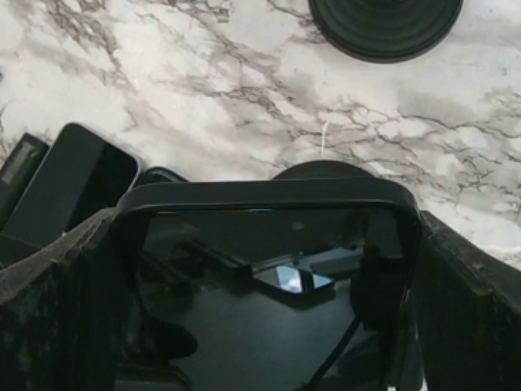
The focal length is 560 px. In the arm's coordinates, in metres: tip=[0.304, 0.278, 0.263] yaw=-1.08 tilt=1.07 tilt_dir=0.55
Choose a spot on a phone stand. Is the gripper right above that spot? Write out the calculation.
Phone stand: pixel (376, 27)
Going straight down, the gripper lands at: (268, 224)
Error right in the picture ≈ 0.041 m
Error up in the picture ≈ 0.151 m
Picture right, in the arm's axes = (cos(yaw), sin(yaw)) = (cos(-1.08), sin(-1.08)) = (0.471, -0.882)
Picture up, in the arm's axes = (-sin(yaw), cos(yaw)) = (0.882, 0.471)
Move = error right · picture right + error up · picture up = 0.041 · (0.471, -0.882) + 0.151 · (0.882, 0.471) = (0.152, 0.035) m
Target = tip + move = (0.304, 0.278) + (0.152, 0.035) = (0.456, 0.313) m
Distance to move = √(0.152² + 0.035²) = 0.156 m
Lined up (within 0.02 m)? 0.156 ≥ 0.02, so no
